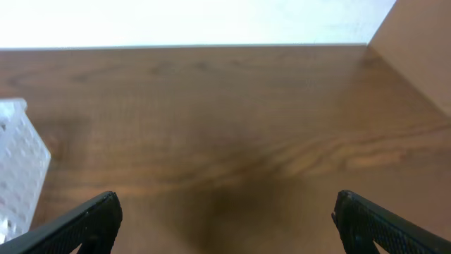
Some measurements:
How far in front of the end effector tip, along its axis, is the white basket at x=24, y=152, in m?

0.141

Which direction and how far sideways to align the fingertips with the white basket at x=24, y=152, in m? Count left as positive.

+0.220

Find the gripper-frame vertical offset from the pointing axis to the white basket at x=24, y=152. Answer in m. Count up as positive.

-0.058

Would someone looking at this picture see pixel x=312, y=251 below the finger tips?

yes

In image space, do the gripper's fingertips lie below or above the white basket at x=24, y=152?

below

